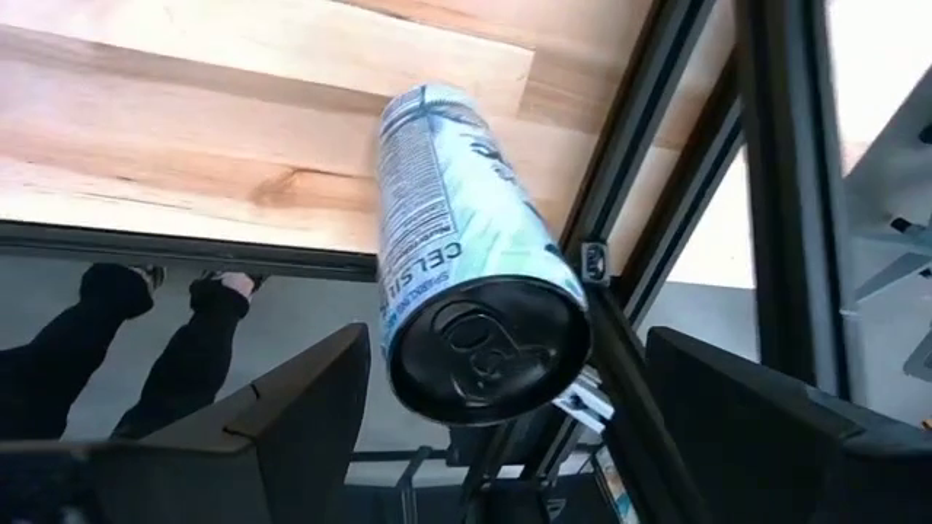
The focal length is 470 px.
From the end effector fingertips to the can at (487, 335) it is 0.01 m.
